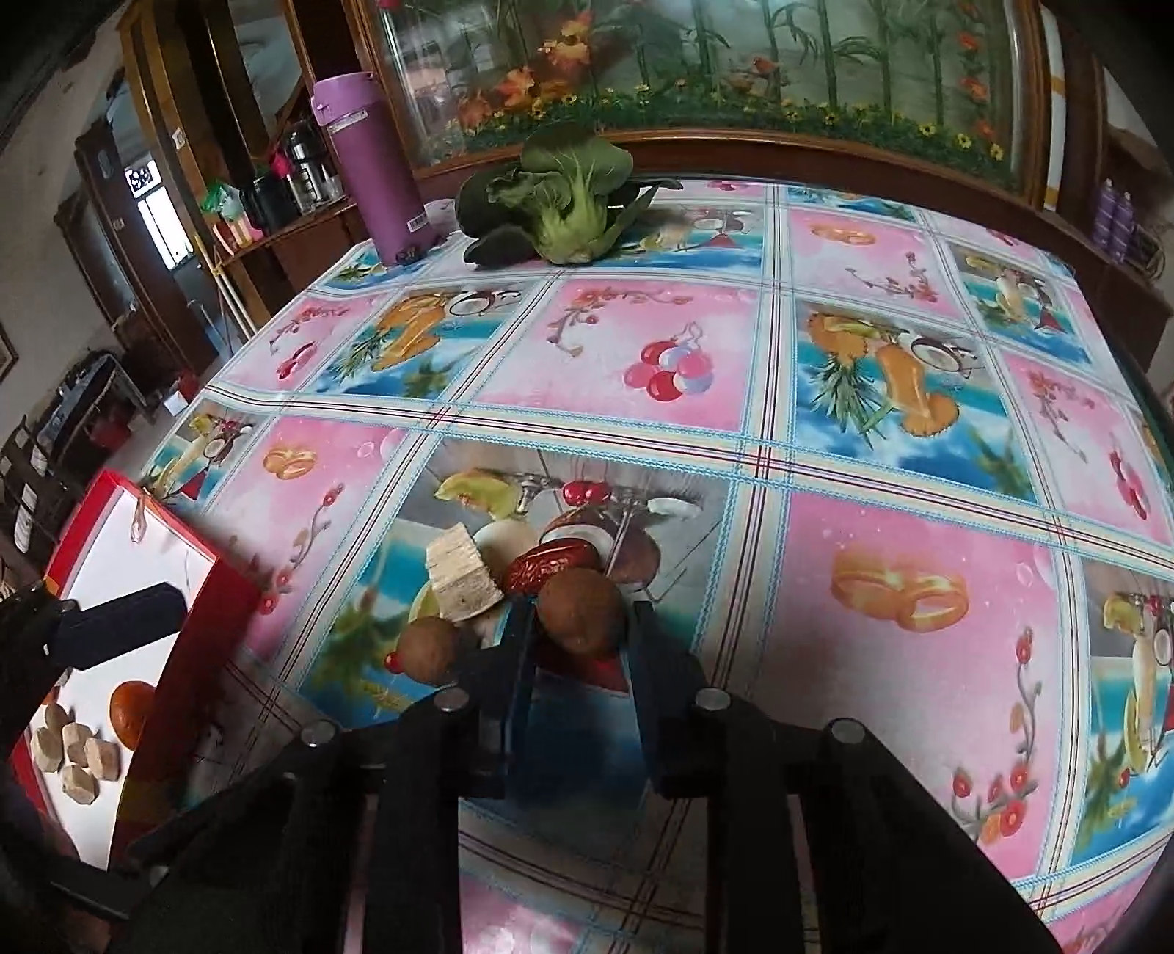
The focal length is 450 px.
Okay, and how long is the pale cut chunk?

About 0.026 meters.

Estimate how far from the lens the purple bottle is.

About 0.303 meters.

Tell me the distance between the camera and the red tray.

About 0.149 meters.

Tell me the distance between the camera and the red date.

About 0.131 meters.

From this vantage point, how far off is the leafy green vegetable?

About 0.250 meters.

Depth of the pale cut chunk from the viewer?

About 0.125 meters.

